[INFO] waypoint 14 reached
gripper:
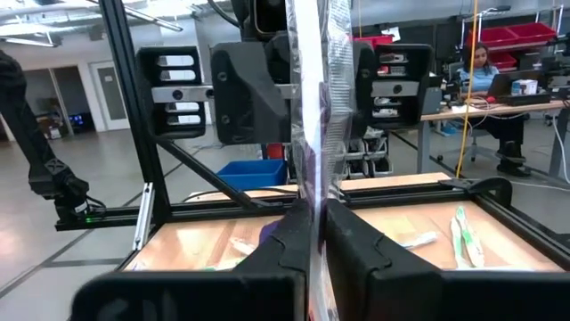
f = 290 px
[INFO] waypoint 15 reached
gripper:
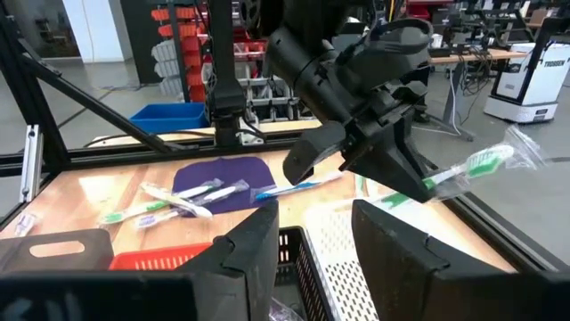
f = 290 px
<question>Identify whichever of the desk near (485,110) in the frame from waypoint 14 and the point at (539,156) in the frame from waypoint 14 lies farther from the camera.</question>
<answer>The point at (539,156) in the frame from waypoint 14, by depth.</answer>
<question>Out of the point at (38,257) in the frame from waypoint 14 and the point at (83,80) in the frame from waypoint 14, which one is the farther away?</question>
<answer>the point at (83,80) in the frame from waypoint 14</answer>
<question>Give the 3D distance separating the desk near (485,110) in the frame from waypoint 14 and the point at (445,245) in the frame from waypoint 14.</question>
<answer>The distance is about 2.01 m.</answer>
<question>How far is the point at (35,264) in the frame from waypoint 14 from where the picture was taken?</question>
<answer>Depth: 2.13 m.</answer>
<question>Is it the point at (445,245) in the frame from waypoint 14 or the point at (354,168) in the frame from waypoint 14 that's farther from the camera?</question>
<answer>the point at (354,168) in the frame from waypoint 14</answer>
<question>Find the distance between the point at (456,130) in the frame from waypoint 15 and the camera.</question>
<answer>I'd estimate 2.80 m.</answer>
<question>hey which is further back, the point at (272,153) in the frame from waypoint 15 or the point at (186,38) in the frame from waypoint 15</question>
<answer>Probably the point at (186,38) in the frame from waypoint 15.</answer>
